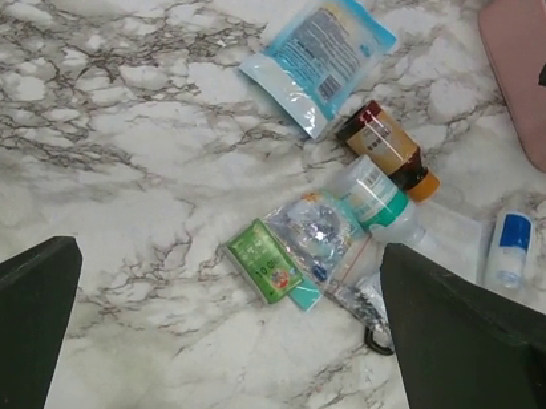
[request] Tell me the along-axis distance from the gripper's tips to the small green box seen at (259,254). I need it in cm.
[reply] 13.8 centimeters
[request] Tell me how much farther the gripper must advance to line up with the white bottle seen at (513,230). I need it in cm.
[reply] 21.0 centimeters
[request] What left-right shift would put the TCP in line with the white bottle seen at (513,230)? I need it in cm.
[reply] right: 26.4 centimeters
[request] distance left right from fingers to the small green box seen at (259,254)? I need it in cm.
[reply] right: 1.6 centimeters
